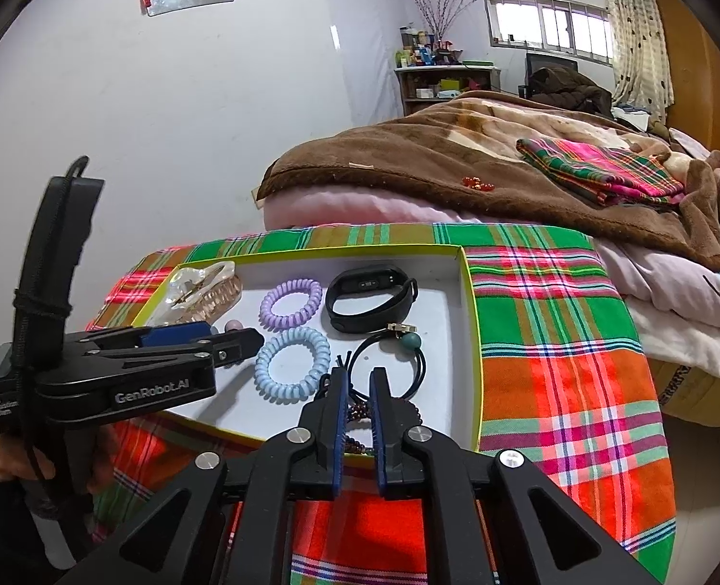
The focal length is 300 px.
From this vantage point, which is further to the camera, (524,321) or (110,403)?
(524,321)

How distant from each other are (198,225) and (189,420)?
1.008 meters

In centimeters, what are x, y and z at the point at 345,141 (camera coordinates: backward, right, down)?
(-49.7, -2.6, -27.8)

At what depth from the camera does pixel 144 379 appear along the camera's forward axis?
89mm

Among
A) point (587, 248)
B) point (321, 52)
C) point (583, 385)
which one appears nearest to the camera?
point (583, 385)

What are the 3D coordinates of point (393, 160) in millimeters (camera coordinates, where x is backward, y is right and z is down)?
(-444, 55, -213)

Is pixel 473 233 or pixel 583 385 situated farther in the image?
pixel 473 233

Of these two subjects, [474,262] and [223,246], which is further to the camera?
[223,246]

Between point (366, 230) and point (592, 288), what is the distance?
0.735ft

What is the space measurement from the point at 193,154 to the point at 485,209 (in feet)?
3.196

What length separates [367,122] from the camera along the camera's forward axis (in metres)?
1.645

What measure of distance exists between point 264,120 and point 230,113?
7.05 inches

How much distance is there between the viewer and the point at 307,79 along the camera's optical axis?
3.782 ft

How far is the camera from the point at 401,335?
184mm

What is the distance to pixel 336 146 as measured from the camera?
48.5 cm

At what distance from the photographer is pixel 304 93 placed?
3.853ft

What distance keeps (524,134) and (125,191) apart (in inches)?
46.36

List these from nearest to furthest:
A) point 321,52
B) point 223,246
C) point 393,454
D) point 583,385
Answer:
point 393,454, point 583,385, point 223,246, point 321,52

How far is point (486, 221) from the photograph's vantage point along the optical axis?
14.30 inches

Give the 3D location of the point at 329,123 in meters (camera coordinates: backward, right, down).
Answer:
(-1.379, -0.159, -0.891)

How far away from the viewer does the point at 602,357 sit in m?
0.146

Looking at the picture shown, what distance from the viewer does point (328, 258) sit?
0.236 metres

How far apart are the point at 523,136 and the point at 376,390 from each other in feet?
2.656
